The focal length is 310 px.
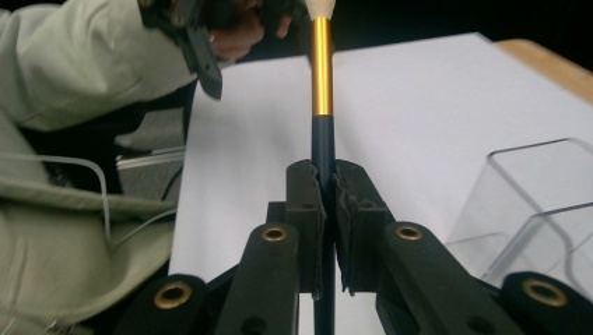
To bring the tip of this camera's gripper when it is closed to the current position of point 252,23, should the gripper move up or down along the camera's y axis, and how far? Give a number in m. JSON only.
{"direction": "up", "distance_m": 0.118}

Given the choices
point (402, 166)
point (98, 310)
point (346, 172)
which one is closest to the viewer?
point (346, 172)

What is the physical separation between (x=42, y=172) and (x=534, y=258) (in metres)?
0.404

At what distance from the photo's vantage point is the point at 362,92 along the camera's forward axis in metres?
0.427

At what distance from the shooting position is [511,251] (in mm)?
175

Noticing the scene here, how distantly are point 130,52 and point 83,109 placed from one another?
94 mm

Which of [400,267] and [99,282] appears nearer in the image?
[400,267]

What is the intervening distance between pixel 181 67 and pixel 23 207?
7.15 inches

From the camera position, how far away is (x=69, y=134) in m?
0.339

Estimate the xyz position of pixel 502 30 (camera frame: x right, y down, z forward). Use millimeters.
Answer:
(775, -516, 1131)

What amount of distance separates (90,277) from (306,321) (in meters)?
0.193

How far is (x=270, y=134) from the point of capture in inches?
14.64

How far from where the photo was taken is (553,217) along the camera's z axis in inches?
6.22

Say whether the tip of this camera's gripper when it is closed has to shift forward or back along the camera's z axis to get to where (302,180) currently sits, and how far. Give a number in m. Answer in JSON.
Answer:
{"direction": "back", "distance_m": 0.021}

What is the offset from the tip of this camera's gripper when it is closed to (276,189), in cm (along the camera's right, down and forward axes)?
(-2.9, 1.6, 19.7)

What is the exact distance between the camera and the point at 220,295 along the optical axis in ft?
0.209

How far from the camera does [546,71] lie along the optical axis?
0.469m

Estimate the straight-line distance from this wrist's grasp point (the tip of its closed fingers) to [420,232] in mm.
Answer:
48

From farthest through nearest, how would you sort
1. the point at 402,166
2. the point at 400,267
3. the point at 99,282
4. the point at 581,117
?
the point at 581,117
the point at 402,166
the point at 99,282
the point at 400,267

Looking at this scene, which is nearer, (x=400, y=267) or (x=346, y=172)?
(x=400, y=267)

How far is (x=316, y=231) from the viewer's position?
7.7cm

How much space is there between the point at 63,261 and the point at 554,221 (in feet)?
1.140

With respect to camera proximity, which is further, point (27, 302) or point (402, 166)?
point (402, 166)

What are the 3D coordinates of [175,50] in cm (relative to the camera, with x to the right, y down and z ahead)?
(-11.1, -10.8, 28.0)

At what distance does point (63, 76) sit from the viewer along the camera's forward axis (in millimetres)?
288

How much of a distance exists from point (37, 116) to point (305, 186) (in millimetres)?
357

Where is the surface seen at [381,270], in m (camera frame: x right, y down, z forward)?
(0.021, 0.025, 0.074)
